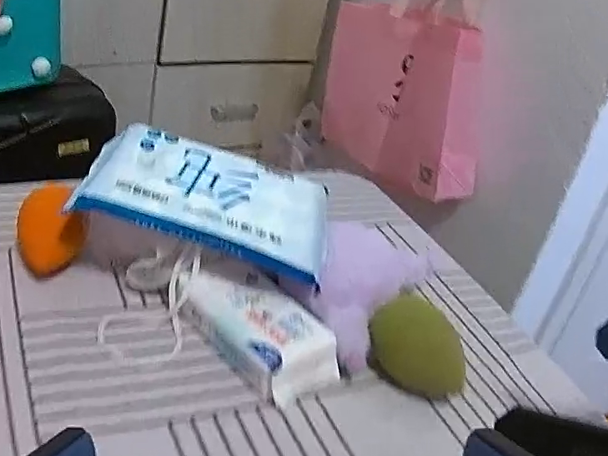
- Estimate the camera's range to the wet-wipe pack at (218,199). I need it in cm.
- ~29.9 centimeters
